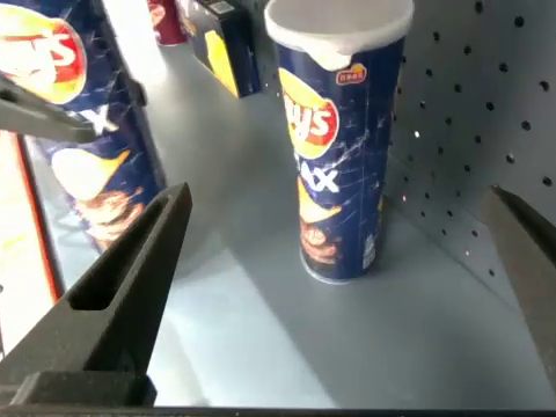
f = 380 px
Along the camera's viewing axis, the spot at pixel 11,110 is 8 in out.
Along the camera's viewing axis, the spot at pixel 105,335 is 3 in out.
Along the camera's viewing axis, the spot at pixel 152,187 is 11 in out.
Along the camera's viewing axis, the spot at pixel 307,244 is 12 in out.
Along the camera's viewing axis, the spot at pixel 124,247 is 4 in out.
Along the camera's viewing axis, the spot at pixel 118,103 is 9 in out.
